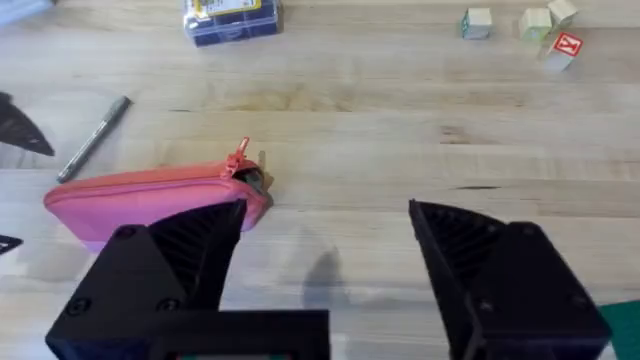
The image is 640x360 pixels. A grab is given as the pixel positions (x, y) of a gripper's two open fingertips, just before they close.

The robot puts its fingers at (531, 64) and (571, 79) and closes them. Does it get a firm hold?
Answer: No

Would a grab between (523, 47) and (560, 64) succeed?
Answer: No

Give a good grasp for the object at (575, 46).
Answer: [[540, 46], [576, 65]]

